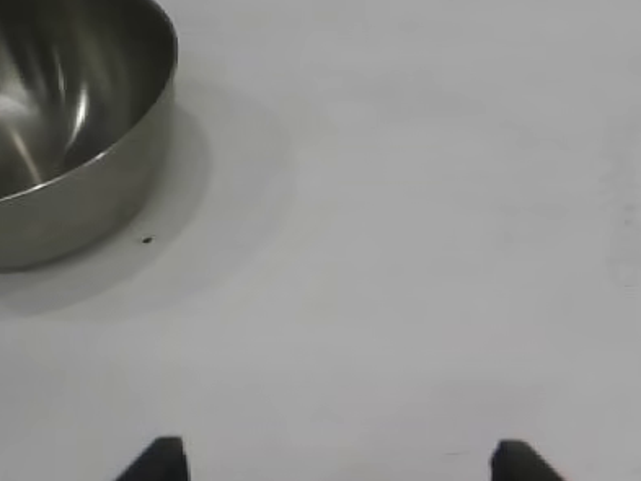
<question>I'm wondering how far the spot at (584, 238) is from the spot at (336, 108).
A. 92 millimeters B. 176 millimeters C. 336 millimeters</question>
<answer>B.</answer>
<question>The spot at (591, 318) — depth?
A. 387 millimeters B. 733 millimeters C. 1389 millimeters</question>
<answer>A.</answer>
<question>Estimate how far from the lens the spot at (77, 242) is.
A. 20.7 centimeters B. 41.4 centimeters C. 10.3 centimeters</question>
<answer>B.</answer>
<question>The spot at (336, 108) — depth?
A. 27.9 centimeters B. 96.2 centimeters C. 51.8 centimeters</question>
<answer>C.</answer>
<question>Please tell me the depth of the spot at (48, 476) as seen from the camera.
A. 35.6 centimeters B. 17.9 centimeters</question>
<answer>A.</answer>
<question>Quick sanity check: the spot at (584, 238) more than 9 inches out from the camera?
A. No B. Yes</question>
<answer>B.</answer>
